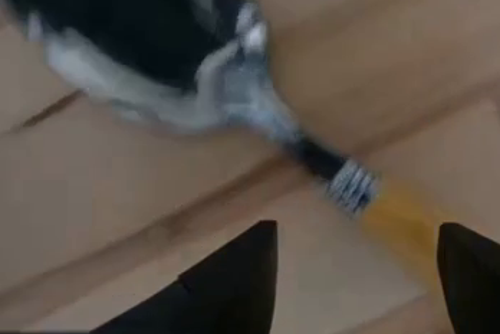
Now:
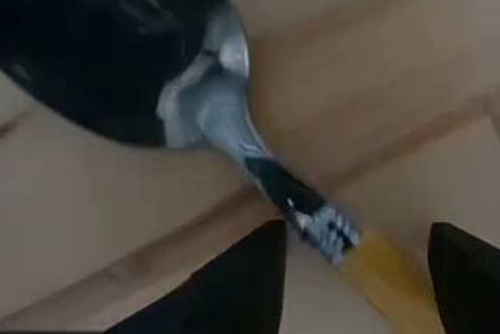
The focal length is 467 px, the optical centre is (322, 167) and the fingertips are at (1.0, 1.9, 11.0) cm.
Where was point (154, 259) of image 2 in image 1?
[187, 222]
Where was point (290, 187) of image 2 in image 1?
[315, 156]
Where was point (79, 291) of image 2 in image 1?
[123, 247]
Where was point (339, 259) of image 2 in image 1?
[359, 215]
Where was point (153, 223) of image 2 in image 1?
[187, 189]
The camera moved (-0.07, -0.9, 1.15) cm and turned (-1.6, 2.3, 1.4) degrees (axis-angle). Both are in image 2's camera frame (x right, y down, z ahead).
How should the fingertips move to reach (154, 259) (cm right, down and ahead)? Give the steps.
Match in image 1: (187, 222)
Lens distortion: small
Corrected for the turn = (187, 222) rotated by (1.6, -2.3, -1.4) degrees = (168, 213)
Disparity in y = 213 - 259 = -46 px
Pixels from centre = 213 - 167 = 46 px
Depth = (focal length · move down - pixels from centre · move ahead) / disparity = (467 · (-0.9) - 46 · 1.15) / (-46) = (-420.3 - 52.9) / (-46) = -473.2 / (-46) = 10.3 cm
Right of the camera = (x - centre x) · depth / focal length = (154 - 322) · 10.3 / 467 = -3.7 cm
Down from the camera = (y - centre y) · depth / focal length = (259 - 167) · 10.3 / 467 = 2.0 cm
From the fingertips = (right, down, depth) - fingertips = (-3.7, 2.0, 10.3) - (1.0, 1.9, 11.0) = (-4.7, 0.1, -0.7) cm
Is that point where the fingertips would close? maybe
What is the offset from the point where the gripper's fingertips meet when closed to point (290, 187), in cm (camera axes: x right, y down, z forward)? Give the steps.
Match in image 1: (315, 156)
Lens distortion: small
Corrected for the turn = (315, 156) rotated by (1.6, -2.3, -1.4) degrees = (296, 143)
Disparity in y = 143 - 187 = -44 px
Pixels from centre = 143 - 167 = -24 px
Depth = (focal length · move down - pixels from centre · move ahead) / disparity = (467 · (-0.9) - (-24) · 1.15) / (-44) = (-420.3 - (-27.6)) / (-44) = -392.7 / (-44) = 8.9 cm
Right of the camera = (x - centre x) · depth / focal length = (290 - 322) · 8.9 / 467 = -0.6 cm
Down from the camera = (y - centre y) · depth / focal length = (187 - 167) · 8.9 / 467 = 0.4 cm
From the fingertips = (right, down, depth) - fingertips = (-0.6, 0.4, 8.9) - (1.0, 1.9, 11.0) = (-1.6, -1.5, -2.1) cm
Is that point where the fingertips would close? no
